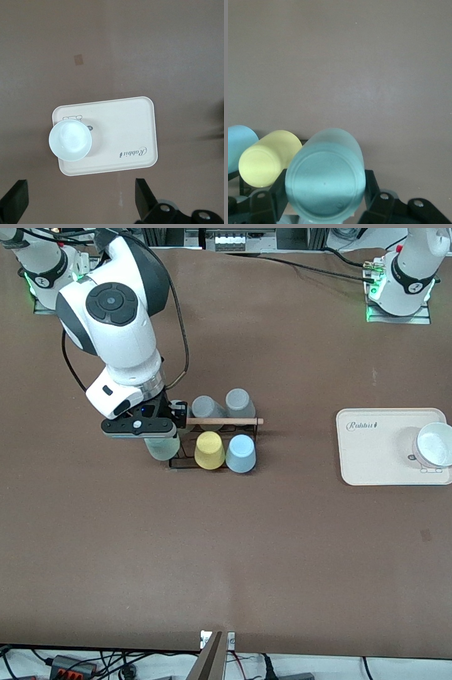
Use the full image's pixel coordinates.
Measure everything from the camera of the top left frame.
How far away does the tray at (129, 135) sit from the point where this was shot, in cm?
55.3 centimetres, roughly.
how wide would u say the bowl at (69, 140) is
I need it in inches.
My estimate is 4.7 inches.
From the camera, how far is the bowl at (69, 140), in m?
About 0.541 metres from the camera.
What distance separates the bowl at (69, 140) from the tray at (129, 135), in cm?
That's roughly 18.2 centimetres.
